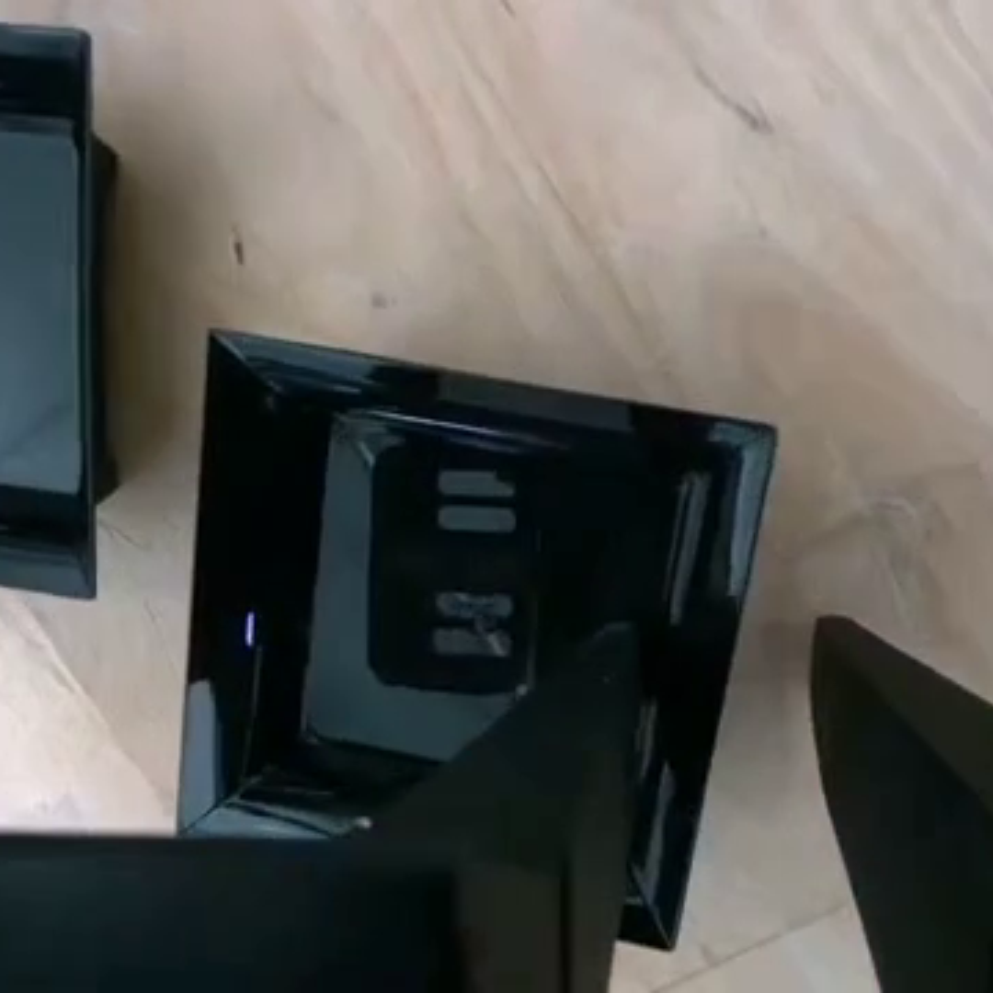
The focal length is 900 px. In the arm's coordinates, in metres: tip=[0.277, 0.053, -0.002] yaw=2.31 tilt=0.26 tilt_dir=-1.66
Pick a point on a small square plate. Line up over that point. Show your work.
Small square plate: at (464, 608)
Going straight down, the gripper lands at: (714, 653)
Error right in the image: about -0.031 m
Error up in the image: about 0.005 m
Image right, in the arm's axes = (cos(yaw), sin(yaw)) = (cos(2.31), sin(2.31)) = (-0.674, 0.739)
Image up, in the arm's axes = (-sin(yaw), cos(yaw)) = (-0.739, -0.674)
Move = error right * image right + error up * image up = -0.031 * (-0.674, 0.739) + 0.005 * (-0.739, -0.674) = (0.017, -0.026) m
New position = tip + move = (0.277, 0.053) + (0.017, -0.026) = (0.294, 0.027) m
Distance to move = sqrt(0.017^2 + (-0.026)^2) = 0.031 m
Lined up already (within 0.02 m)? 0.031 >= 0.02, so no
